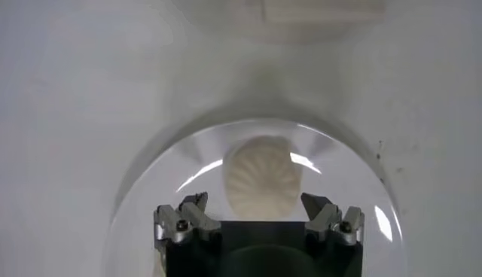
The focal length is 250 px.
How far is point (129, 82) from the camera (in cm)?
26.5
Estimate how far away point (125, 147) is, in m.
0.264
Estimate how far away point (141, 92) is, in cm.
26.6
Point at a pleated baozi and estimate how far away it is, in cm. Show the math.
Location: (262, 178)
Endpoints: (224, 178), (301, 178)
Apparent size = 301 − 224 = 77 px
Actual size ≈ 8.6 cm
Distance = focal length × actual size ÷ apparent size = 250 × 8.6 ÷ 77 = 27.9 cm
